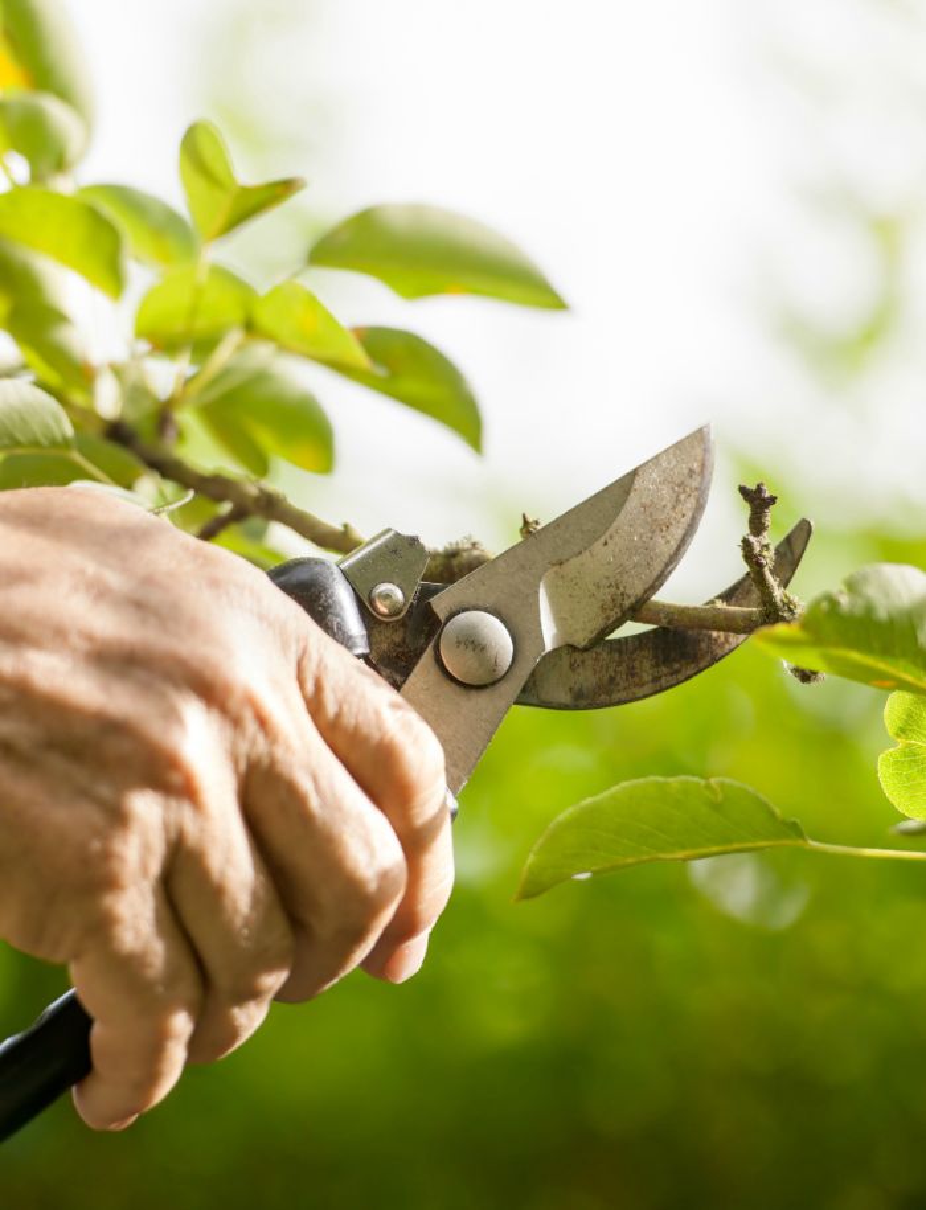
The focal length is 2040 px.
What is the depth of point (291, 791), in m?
0.398
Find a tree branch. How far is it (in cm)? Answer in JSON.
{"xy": [472, 548], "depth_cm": 50.3}
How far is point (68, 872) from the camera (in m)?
0.379
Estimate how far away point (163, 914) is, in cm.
39.0
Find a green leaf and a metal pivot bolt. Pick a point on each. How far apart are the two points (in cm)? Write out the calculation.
Green leaf: at (655, 828), depth ≈ 45.3 cm
Metal pivot bolt: at (476, 648), depth ≈ 47.2 cm
Difference across the image ≈ 5.6 cm
Depth difference = 47.2 − 45.3 = 1.9 cm
Total distance = √(difference across the image² + depth difference²) = √(5.6² + 1.9²) = 5.9 cm
